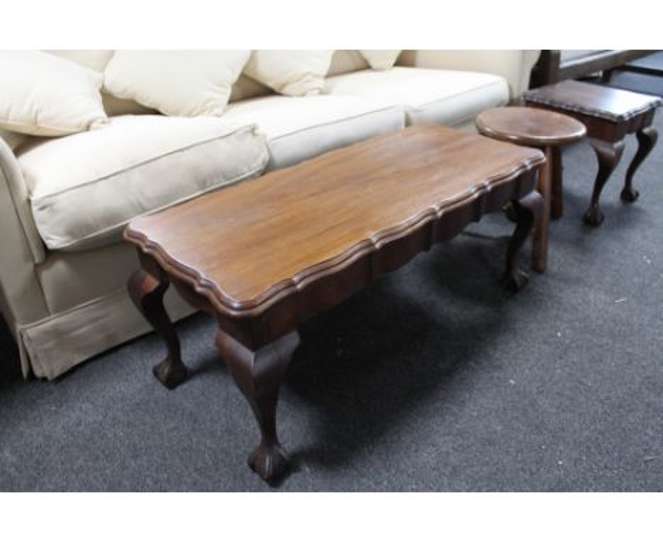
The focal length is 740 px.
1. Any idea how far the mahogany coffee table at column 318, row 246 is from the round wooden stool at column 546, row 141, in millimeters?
853 mm
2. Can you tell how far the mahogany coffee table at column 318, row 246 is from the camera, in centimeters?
144.1 cm
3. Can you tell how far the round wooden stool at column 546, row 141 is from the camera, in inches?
77.5 in
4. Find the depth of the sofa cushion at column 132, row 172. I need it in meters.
1.713 m
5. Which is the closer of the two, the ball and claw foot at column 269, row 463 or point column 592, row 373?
the ball and claw foot at column 269, row 463
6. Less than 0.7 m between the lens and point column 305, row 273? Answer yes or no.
no
